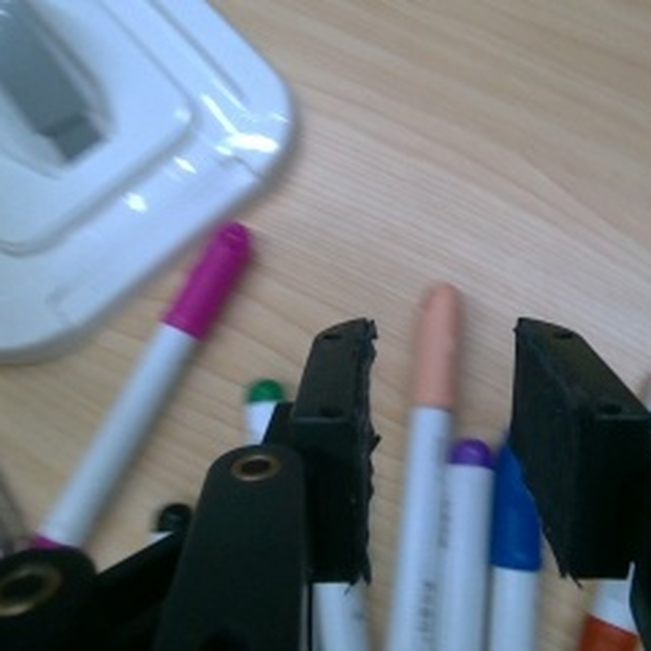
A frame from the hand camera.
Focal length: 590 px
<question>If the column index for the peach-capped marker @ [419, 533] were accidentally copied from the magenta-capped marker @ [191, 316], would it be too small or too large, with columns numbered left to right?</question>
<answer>Too small</answer>
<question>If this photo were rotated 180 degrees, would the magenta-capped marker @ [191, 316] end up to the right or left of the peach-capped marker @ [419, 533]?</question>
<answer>Right</answer>
